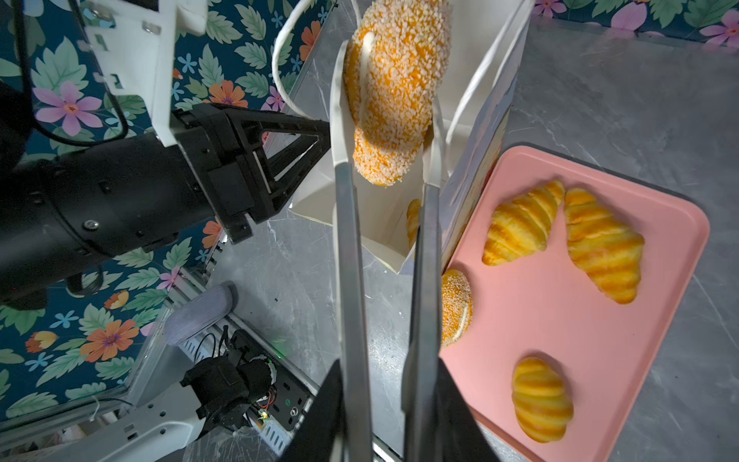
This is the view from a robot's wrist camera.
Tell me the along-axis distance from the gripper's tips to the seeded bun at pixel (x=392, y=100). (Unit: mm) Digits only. 63
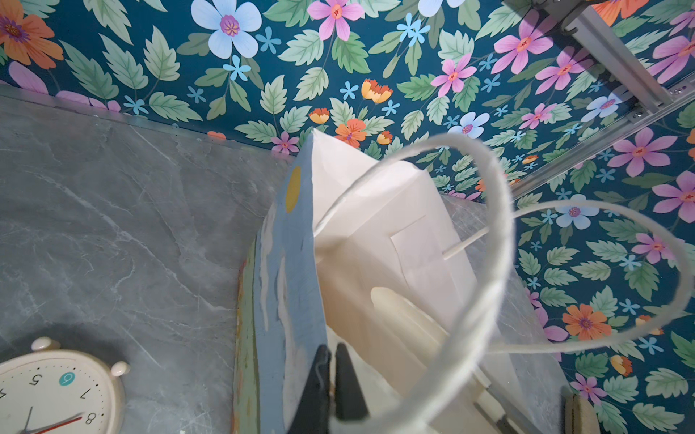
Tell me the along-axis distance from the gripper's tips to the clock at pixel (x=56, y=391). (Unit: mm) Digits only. 72
